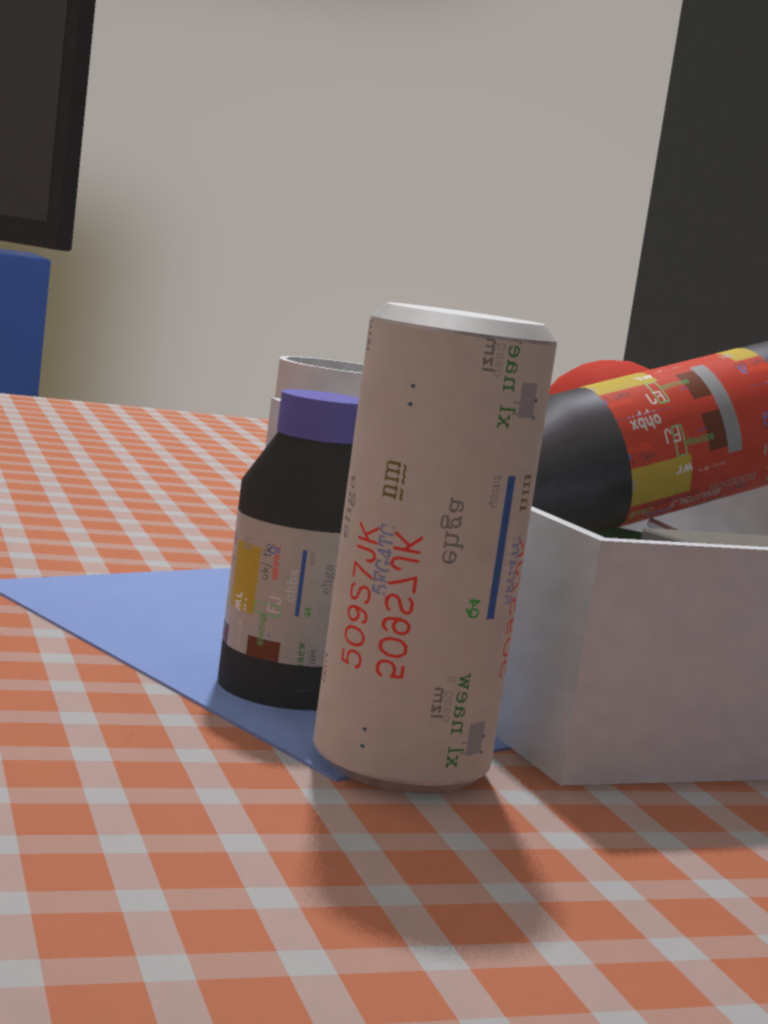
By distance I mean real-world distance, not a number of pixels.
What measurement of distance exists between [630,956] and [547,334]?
16.5cm

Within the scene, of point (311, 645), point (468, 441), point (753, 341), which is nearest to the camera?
point (468, 441)

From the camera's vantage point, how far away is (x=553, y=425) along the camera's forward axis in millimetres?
537

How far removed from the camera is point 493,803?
0.405 m

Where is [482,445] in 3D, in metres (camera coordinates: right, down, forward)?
(0.026, -0.018, 0.381)

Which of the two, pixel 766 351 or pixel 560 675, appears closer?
pixel 560 675

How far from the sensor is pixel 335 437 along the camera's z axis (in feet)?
1.491

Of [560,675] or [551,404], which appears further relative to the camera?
[551,404]

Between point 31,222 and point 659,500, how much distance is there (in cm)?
31.1

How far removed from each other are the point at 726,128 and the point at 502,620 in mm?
5106

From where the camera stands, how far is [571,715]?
16.56 inches

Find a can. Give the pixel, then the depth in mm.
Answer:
[432,545], 385 mm

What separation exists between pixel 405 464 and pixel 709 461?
20.1 cm

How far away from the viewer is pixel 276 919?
0.317 meters

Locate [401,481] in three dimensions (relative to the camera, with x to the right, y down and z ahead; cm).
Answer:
(0.5, -0.8, 38.5)

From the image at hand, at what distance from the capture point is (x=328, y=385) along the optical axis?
28.44 inches

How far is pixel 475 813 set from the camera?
396mm

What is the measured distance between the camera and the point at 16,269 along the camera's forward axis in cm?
259.7
